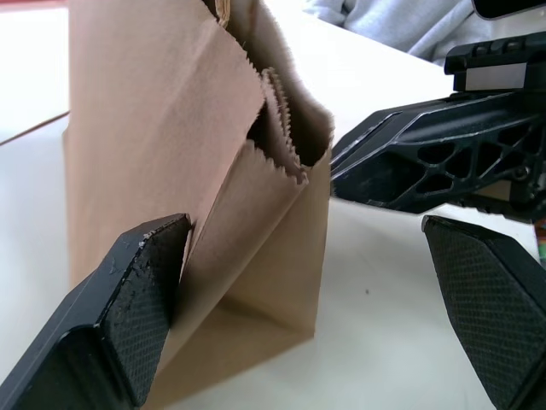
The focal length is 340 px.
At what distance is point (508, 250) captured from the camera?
69mm

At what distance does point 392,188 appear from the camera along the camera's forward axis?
9.6cm

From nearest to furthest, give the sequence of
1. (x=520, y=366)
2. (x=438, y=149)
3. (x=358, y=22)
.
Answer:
(x=520, y=366)
(x=438, y=149)
(x=358, y=22)

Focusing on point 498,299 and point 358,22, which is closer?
point 498,299

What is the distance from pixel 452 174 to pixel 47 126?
268 mm

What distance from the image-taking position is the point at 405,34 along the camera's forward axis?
2.165ft

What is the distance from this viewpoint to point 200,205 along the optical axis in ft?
0.293

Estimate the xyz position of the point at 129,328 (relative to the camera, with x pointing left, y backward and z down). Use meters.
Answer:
(0.027, -0.063, 0.023)

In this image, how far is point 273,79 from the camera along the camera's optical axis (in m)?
0.069

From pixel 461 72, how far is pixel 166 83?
104 mm

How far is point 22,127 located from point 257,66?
24.0 cm

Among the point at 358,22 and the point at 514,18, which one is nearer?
the point at 514,18

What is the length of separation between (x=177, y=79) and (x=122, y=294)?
0.063 m

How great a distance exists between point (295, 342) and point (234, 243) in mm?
105

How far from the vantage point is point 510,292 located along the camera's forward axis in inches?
2.49

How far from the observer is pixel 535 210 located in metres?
0.115

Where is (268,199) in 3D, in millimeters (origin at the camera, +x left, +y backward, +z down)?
(1, -70, -1)

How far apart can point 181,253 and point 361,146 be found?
5.6 cm

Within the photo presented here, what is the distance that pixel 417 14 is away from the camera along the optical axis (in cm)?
62.7

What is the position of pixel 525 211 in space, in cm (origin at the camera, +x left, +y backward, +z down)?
(-8.9, -11.6, 0.2)

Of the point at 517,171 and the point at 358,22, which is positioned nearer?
the point at 517,171

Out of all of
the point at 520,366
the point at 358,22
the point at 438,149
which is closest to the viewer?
the point at 520,366

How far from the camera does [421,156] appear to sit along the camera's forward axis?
0.305 feet
